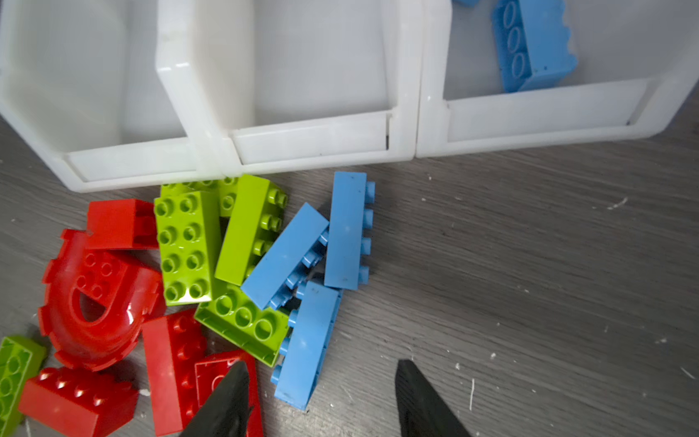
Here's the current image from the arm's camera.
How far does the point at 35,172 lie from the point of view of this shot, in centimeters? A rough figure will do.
Depth: 23 centimeters.
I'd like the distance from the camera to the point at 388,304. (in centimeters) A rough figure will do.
19 centimeters.
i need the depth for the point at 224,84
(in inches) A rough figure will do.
About 6 inches.
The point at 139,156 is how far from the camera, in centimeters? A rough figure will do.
The depth is 17 centimeters.
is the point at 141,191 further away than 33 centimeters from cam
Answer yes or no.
no
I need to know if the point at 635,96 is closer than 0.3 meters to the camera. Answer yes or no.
yes
